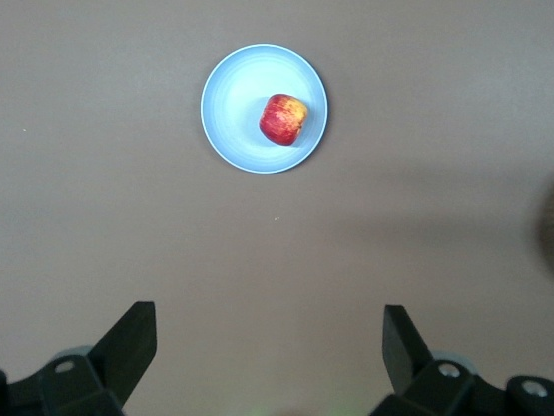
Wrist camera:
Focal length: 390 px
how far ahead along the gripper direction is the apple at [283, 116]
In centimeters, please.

40.2

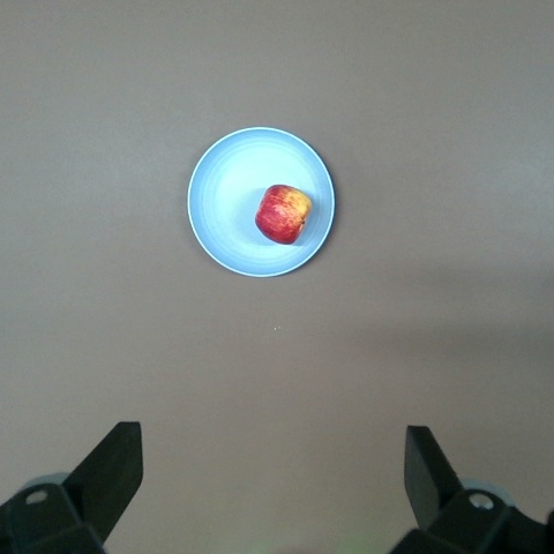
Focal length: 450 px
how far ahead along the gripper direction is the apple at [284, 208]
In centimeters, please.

40.1

